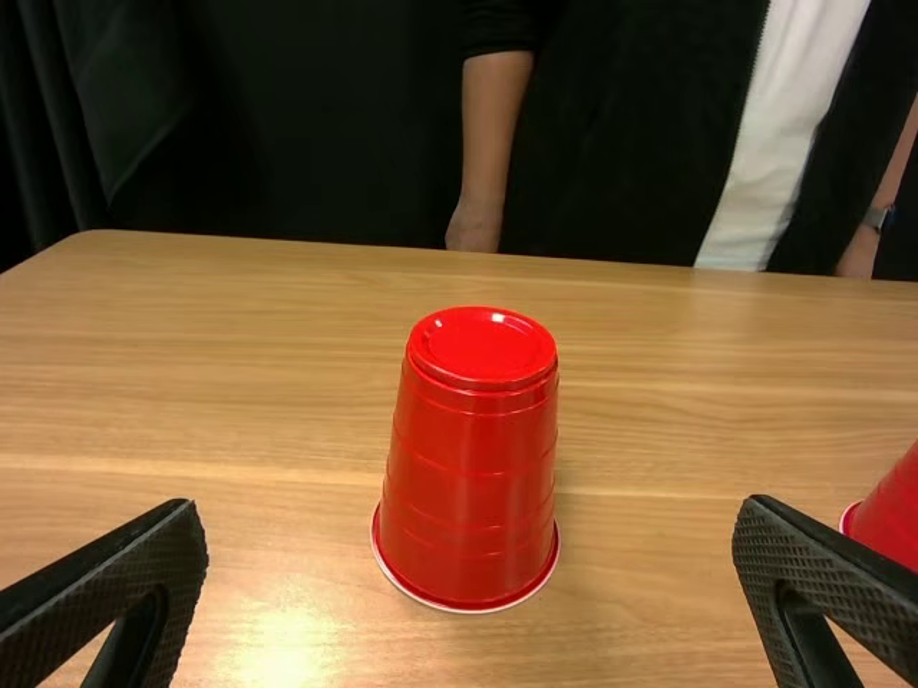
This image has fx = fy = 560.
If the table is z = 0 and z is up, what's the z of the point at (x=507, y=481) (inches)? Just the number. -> 2.6
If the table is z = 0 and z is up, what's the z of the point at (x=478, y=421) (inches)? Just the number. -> 3.8
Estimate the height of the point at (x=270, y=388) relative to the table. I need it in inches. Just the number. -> 0.0
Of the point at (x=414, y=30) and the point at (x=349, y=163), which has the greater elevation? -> point at (x=414, y=30)
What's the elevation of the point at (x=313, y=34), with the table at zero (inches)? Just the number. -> 7.9
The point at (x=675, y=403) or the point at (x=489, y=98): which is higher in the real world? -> point at (x=489, y=98)
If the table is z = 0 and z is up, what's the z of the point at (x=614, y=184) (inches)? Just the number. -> 3.1
